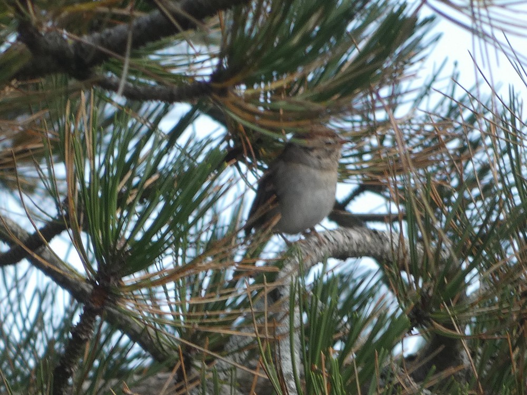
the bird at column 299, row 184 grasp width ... 6 cm
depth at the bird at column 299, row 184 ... 77 cm
